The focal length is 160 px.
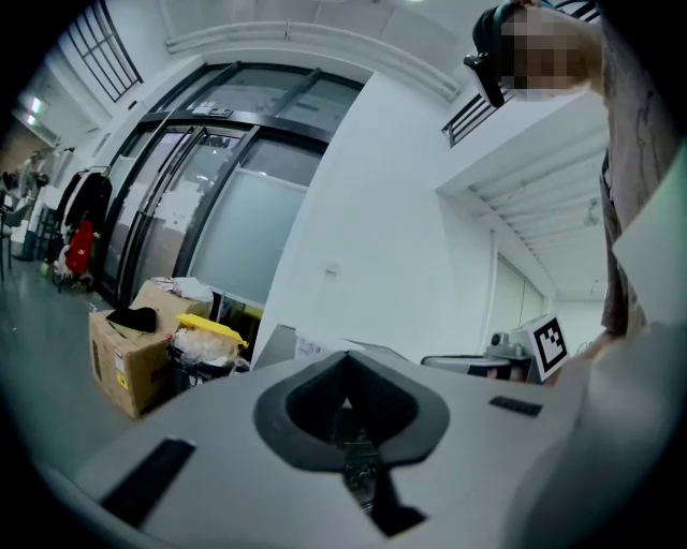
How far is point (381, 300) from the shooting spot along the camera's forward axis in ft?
4.083

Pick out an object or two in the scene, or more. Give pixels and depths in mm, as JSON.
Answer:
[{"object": "yellow-topped bin", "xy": [208, 326], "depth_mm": 663}]

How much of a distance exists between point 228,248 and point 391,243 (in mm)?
1467

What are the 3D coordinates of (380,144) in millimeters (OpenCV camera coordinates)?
(367, -1329, 1369)

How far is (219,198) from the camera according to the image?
128.5 centimetres

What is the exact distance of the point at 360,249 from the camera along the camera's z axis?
48.38 inches

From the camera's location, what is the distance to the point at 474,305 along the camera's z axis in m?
1.542

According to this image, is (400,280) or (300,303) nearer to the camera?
(300,303)

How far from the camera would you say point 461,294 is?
1.479 m

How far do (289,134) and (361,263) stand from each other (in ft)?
5.493

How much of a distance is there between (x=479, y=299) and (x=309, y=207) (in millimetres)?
2066

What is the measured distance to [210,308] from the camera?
3.501 feet

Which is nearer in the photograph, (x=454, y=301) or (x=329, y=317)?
(x=329, y=317)

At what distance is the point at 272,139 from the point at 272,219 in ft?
3.448

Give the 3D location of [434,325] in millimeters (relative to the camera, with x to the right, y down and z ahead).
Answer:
(837, 483, 1360)

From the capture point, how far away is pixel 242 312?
1567 mm

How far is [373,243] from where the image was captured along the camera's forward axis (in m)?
1.259
